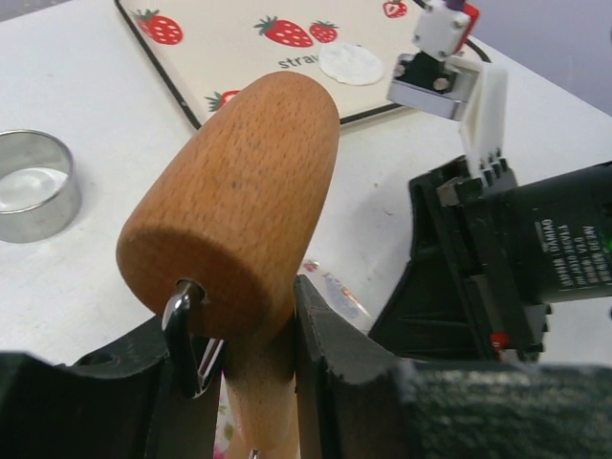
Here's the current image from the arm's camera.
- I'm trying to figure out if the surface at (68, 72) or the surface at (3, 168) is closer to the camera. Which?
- The surface at (3, 168).
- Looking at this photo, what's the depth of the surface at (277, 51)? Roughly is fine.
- 43 cm.
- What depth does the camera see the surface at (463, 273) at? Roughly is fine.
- 20 cm.
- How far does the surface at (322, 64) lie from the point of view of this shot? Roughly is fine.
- 43 cm.
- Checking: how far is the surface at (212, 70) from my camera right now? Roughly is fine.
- 39 cm.
